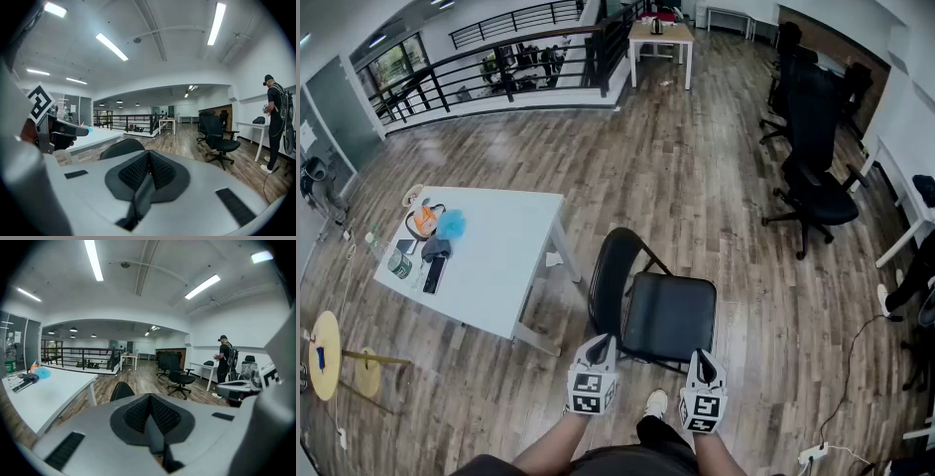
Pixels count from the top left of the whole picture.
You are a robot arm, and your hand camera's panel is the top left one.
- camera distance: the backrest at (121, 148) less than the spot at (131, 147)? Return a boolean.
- True
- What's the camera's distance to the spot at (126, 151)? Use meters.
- 0.445 meters
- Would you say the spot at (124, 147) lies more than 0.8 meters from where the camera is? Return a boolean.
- False
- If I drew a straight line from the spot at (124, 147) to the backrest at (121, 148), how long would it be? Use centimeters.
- 2.6 centimeters
